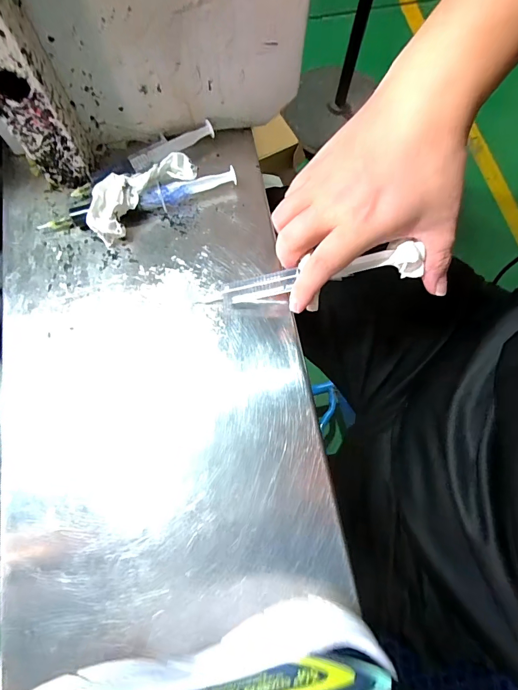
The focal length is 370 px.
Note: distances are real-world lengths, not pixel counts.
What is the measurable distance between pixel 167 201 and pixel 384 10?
6.772 ft

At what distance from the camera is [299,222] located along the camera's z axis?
0.247m

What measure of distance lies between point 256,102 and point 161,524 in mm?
367

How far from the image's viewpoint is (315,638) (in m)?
0.204

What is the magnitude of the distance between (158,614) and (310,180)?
1.012 ft

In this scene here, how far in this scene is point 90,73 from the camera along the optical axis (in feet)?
0.939

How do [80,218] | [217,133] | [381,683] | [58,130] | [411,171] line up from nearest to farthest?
1. [381,683]
2. [411,171]
3. [58,130]
4. [80,218]
5. [217,133]

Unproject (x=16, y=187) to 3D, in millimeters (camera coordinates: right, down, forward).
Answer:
(-222, -144, 333)

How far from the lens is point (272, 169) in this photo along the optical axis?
3.767 ft

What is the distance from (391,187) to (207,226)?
16.8 centimetres

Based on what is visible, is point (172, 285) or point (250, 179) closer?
point (172, 285)

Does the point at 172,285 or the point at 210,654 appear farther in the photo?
the point at 172,285

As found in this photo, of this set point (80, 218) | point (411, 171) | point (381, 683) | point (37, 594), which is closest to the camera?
point (381, 683)

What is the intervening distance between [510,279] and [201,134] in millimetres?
1403

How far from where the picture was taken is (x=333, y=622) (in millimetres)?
216

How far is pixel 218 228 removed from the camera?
33.0 cm

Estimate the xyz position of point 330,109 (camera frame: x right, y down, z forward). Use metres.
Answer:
(0.257, -0.851, 1.321)

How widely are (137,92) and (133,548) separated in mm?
359

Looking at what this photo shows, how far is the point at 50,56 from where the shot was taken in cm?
27.1

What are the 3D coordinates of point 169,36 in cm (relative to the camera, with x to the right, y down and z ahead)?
(-6.7, -23.0, 27.2)

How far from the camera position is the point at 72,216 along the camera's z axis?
316mm

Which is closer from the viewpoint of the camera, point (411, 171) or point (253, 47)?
point (411, 171)

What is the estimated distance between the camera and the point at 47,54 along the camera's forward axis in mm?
268
